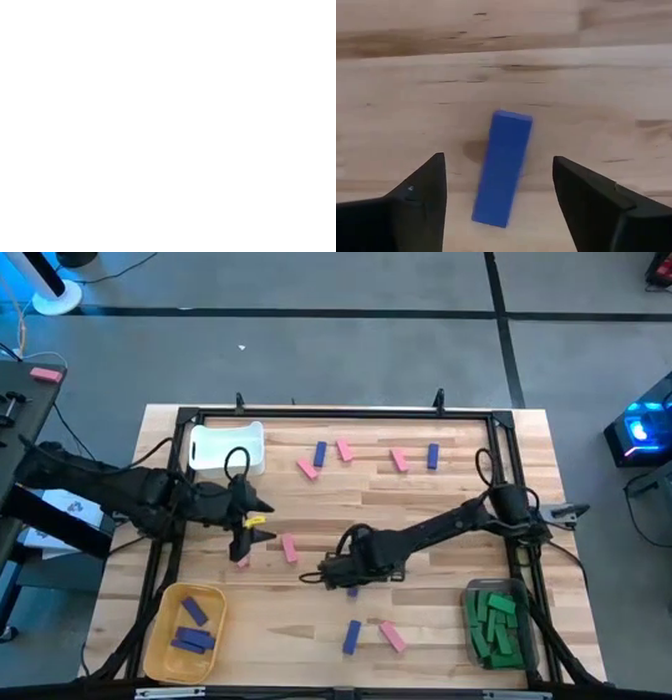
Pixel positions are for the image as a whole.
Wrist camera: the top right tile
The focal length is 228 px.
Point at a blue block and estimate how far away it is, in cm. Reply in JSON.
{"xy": [503, 168], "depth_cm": 14.2}
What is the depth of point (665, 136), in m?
0.139
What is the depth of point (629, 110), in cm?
13.8
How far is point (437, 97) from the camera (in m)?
0.149
